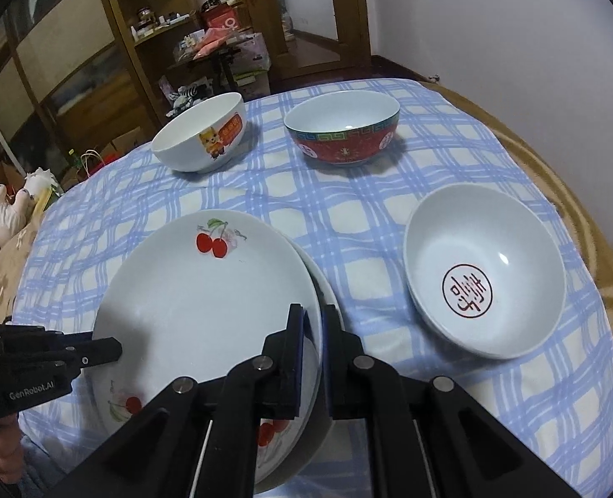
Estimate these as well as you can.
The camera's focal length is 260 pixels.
<question>Distance of the white cartoon bowl @ <199, 135> relative to the red patterned bowl @ <341, 131>? Report lengths in m.</question>
<answer>0.152 m</answer>
<question>Work out whether the white cartoon bowl @ <199, 135> or the red patterned bowl @ <341, 131> is the more distant one.</question>
<answer>the white cartoon bowl</answer>
<question>distance camera the surface at <323, 241>
Report lengths in m.</question>
<answer>0.191 m</answer>
